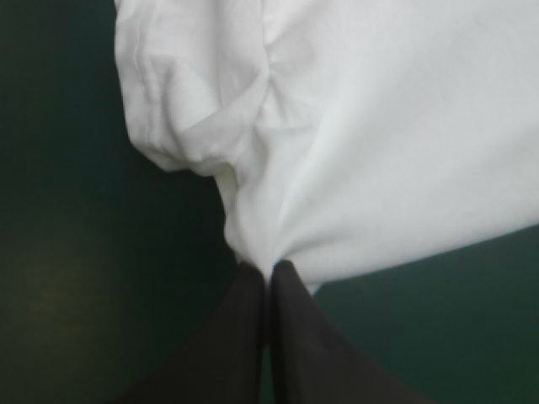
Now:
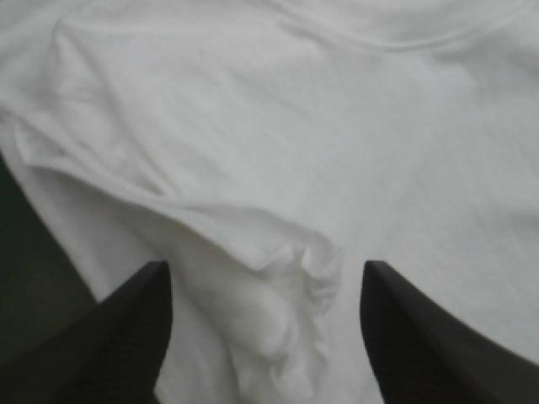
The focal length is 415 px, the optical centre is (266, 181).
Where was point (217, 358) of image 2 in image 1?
hidden
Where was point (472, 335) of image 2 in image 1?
on the gripper
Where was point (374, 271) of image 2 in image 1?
on the gripper
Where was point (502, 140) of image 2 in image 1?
out of view
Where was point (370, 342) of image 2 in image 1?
on the gripper
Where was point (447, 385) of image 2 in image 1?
on the gripper
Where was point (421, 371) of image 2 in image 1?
on the gripper
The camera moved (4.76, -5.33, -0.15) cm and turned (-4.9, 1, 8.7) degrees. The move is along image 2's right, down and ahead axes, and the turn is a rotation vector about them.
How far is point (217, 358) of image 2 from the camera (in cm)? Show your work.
Same point in image 1: hidden, so can't triangulate
Estimated depth: about 21.4 cm
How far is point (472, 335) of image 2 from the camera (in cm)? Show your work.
Same point in image 1: it moves with the camera, so can't triangulate
Estimated depth: about 8.0 cm
